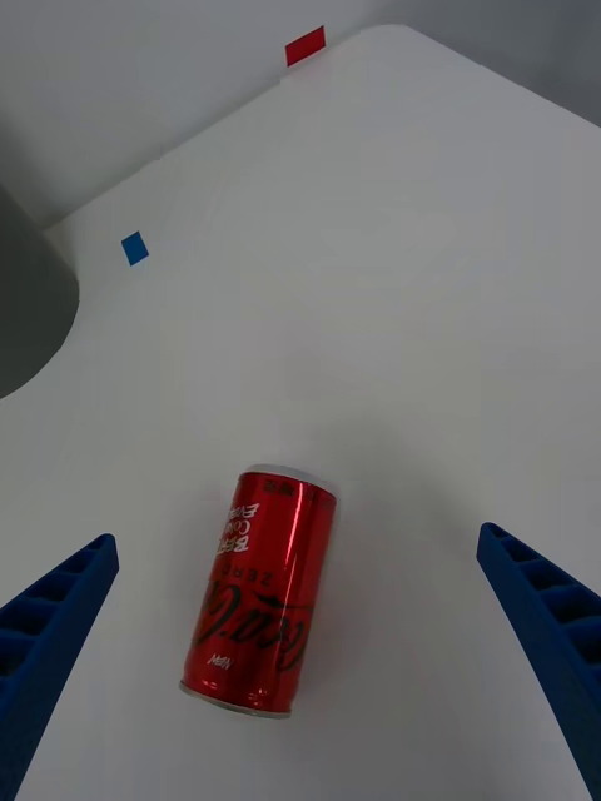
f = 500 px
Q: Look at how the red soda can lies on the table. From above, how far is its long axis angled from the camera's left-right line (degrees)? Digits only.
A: 83
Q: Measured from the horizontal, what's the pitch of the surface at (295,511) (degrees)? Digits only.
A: 35
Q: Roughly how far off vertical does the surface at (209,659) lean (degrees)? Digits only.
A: 79
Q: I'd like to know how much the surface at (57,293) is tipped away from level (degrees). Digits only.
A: 86
